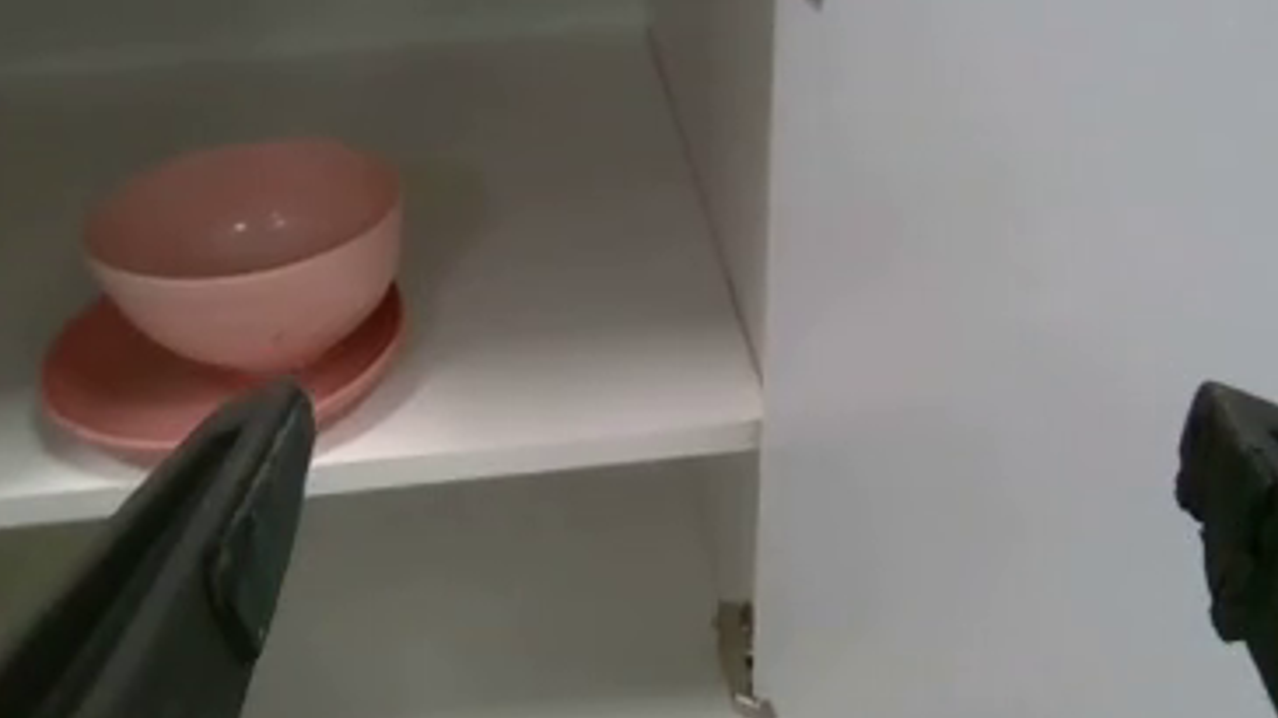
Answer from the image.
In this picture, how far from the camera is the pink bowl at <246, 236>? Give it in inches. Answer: 22.6 in
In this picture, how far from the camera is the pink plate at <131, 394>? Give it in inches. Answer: 20.2 in
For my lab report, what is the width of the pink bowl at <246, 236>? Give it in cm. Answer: 13.8 cm
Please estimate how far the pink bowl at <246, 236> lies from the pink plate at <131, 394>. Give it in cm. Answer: 10.7 cm
